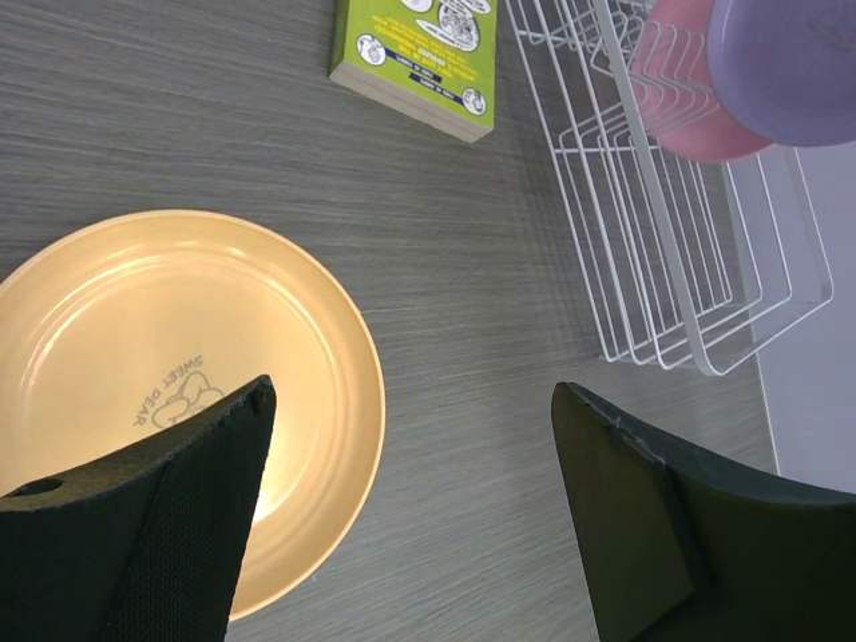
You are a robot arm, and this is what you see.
In the camera image, which side of the yellow plate at (147, 313) is the hand on: right or left?
Answer: right
When the yellow plate at (147, 313) is moved to the green-white booklet, does it go right or left in the photo?
Answer: right
If the robot picked up the yellow plate at (147, 313) and carried it over to the green-white booklet, would it move up or down in the image?
Answer: up
